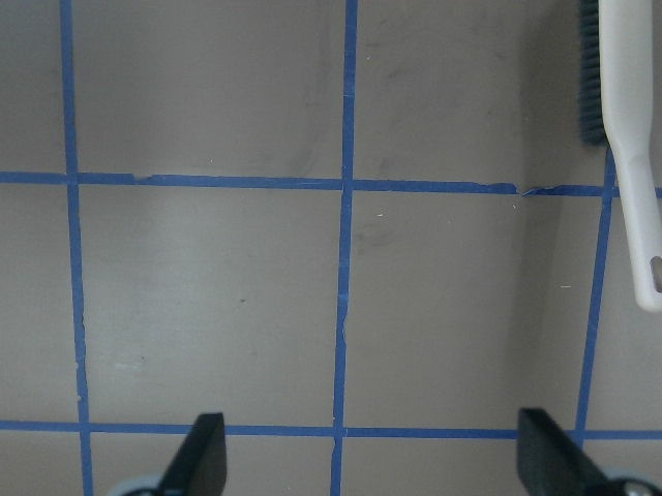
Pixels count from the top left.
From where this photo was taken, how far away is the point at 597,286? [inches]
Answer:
17.7 in
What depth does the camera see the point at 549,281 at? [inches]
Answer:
17.7 in
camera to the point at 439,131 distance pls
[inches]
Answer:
16.8 in
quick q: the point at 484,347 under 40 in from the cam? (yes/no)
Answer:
yes
